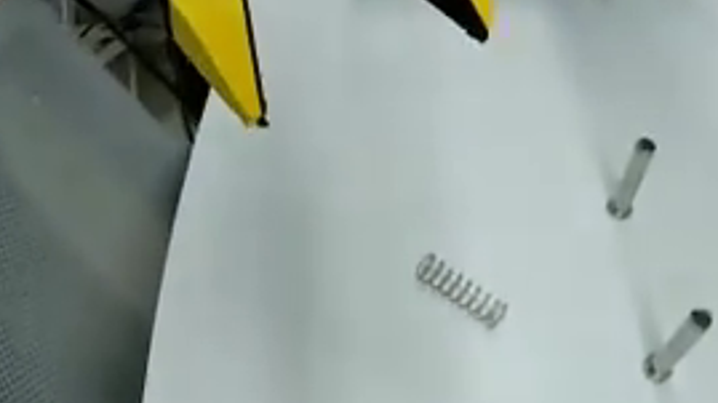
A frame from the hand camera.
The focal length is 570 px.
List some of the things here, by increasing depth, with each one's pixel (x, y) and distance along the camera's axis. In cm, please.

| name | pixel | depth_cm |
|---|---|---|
| metal bolt | [660, 364] | 26.4 |
| metal bolt | [620, 204] | 31.9 |

